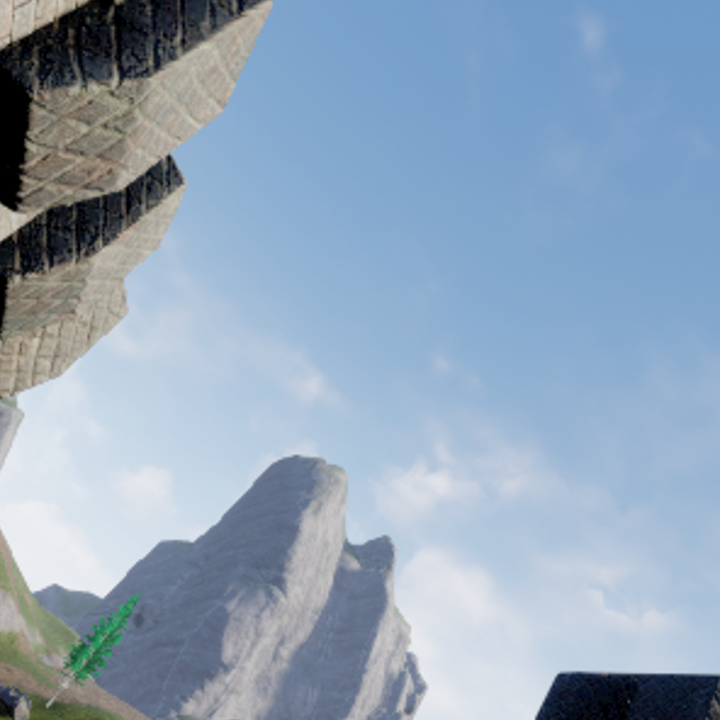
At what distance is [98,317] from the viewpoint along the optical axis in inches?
404

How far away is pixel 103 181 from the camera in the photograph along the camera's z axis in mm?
5976

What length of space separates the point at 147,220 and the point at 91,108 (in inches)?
100

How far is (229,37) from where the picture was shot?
217 inches

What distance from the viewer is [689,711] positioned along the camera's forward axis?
8407mm

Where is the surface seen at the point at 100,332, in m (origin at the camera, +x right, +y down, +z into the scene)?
(-2.93, -0.27, 10.32)

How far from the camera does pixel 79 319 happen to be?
10.1m

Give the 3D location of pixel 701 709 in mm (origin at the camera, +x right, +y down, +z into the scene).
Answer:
(4046, 4147, 8272)

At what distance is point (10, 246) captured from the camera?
22.9ft

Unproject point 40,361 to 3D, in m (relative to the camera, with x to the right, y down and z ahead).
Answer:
(-3.42, 0.09, 9.79)

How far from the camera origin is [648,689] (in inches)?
366

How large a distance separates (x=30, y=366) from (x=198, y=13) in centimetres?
556

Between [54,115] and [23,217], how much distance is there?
2.19 m

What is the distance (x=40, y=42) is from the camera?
4.85 meters

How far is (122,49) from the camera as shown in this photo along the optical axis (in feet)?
16.5
